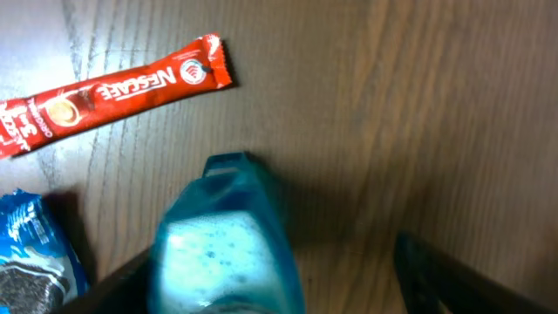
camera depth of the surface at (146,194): 7.5 inches
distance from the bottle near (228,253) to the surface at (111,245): 6.6 inches
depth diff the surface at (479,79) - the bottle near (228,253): 5.6 inches
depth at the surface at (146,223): 7.6 inches
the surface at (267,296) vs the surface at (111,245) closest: The surface at (267,296)
